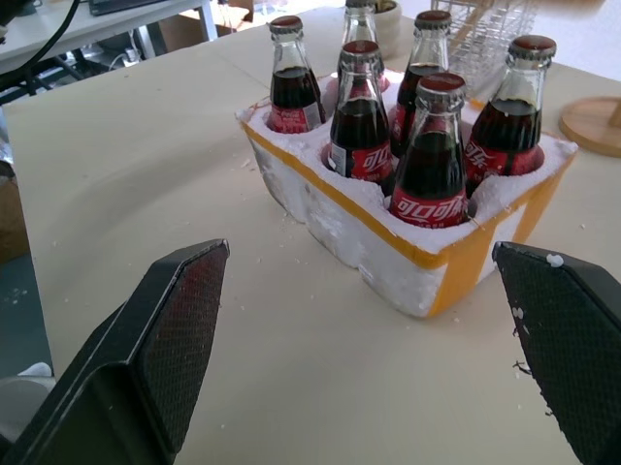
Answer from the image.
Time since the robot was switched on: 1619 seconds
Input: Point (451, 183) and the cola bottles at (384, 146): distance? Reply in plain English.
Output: The 3D distance between point (451, 183) and the cola bottles at (384, 146) comes to 7.2 cm.
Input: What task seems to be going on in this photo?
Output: A gripper seems to be loading or unloading cola bottles in a foam crate.
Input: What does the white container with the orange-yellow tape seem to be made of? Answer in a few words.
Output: Polystyrene foam
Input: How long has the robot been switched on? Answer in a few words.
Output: 1619 seconds
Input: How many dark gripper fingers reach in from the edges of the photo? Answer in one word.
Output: Two
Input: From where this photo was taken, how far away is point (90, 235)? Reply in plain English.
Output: Relative to the camera, point (90, 235) sits at a depth of 43.7 cm.
